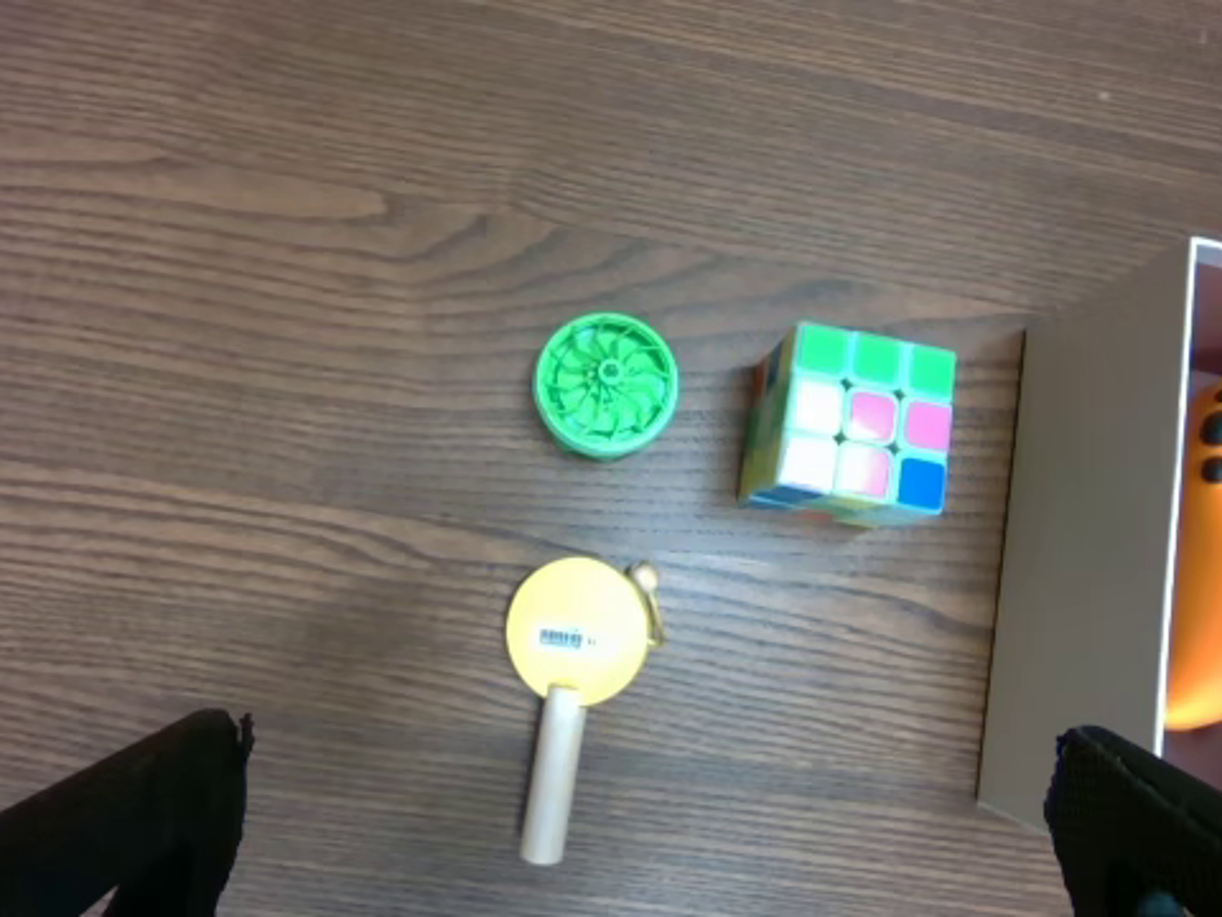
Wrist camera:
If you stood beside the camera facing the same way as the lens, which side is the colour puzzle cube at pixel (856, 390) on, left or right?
right
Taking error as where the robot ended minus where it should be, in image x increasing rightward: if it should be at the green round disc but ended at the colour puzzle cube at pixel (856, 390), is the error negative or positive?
positive
